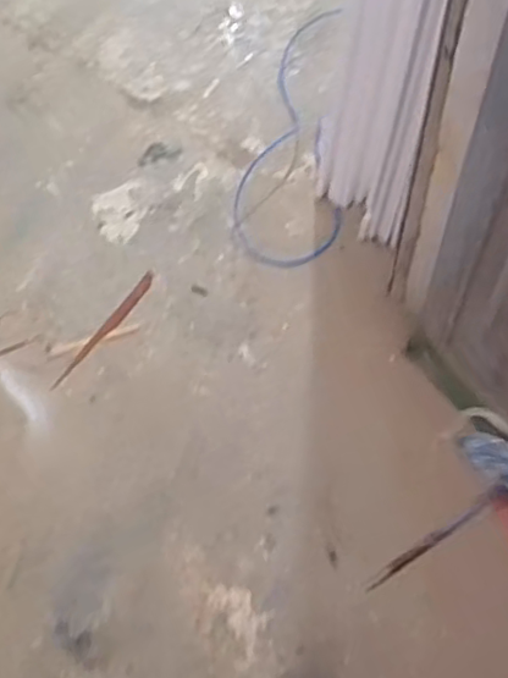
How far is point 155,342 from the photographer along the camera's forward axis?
73.87 inches

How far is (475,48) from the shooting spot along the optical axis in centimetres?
125.4

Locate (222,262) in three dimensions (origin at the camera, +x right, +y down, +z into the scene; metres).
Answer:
(-0.088, -0.213, 2.016)

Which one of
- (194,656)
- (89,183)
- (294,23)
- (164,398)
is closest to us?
(194,656)

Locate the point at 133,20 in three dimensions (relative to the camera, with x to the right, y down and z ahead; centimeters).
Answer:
(-43.4, -113.5, 264.6)

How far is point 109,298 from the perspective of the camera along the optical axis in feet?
6.509

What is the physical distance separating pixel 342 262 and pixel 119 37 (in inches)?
51.04

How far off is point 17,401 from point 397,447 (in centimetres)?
97.0

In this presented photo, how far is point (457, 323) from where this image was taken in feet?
5.026

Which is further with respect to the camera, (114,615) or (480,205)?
(114,615)

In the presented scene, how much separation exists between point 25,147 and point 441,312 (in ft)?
4.842

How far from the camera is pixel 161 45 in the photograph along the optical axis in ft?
8.430

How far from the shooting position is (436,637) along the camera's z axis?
4.757 ft

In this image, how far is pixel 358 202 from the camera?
2050 mm

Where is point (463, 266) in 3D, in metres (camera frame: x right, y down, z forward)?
(0.407, -0.137, 1.410)

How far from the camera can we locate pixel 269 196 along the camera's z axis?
213.3 centimetres

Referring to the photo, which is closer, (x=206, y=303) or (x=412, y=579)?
(x=412, y=579)

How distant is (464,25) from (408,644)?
1188 mm

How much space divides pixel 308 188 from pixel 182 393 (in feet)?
2.444

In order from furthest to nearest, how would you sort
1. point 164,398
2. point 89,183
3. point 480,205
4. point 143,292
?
point 89,183, point 143,292, point 164,398, point 480,205

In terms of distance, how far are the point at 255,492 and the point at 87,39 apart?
1.806m

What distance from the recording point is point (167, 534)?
1622mm

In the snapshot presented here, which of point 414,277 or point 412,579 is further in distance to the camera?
point 414,277
